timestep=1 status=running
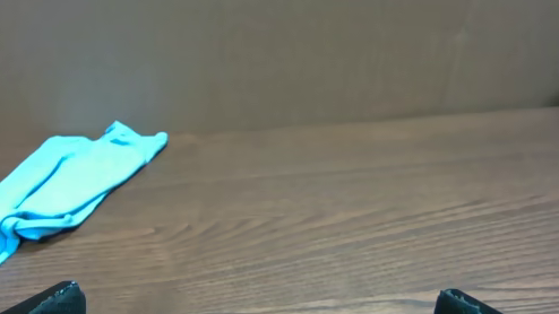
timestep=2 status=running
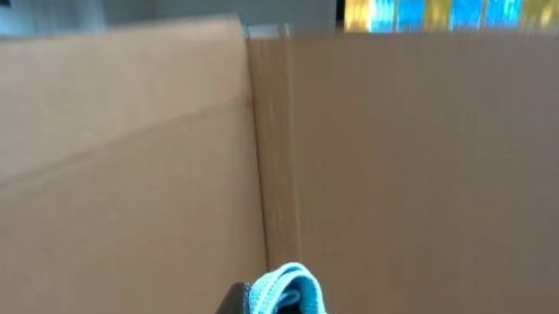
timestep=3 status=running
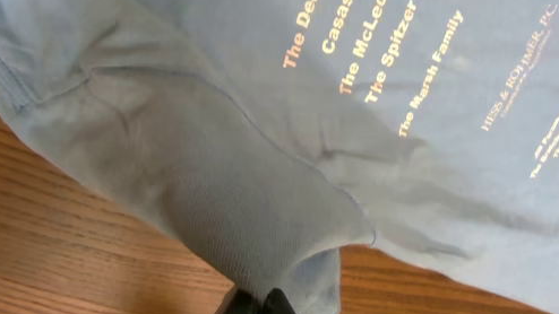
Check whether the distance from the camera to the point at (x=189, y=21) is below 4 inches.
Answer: no
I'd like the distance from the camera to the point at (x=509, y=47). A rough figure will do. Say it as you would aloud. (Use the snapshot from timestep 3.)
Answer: ten inches
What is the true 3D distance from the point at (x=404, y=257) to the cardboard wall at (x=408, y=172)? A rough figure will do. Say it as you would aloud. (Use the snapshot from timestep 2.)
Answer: six inches
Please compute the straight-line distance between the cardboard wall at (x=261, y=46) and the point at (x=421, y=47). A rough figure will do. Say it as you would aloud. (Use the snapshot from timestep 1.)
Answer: ten inches
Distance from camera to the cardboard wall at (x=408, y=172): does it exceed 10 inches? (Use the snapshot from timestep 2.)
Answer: yes
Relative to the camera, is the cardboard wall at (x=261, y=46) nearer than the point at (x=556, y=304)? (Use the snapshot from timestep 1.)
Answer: no
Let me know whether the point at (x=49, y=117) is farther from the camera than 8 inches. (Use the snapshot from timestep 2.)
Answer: yes
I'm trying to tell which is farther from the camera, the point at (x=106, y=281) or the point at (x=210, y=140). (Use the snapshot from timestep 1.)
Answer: the point at (x=210, y=140)
